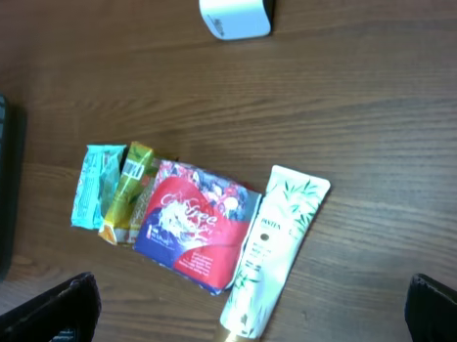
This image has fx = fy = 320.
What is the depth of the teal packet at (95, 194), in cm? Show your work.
True span ~ 12.7 cm
Edge pixels: (87, 228), (107, 145)
Span in the image = sqrt((107 - 87)**2 + (228 - 145)**2) = 85 px
Distance = focal length * true span / span in the image = 320 * 12.7 / 85 = 47.8 cm
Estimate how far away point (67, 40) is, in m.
0.61
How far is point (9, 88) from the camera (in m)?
0.66
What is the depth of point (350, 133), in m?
0.37
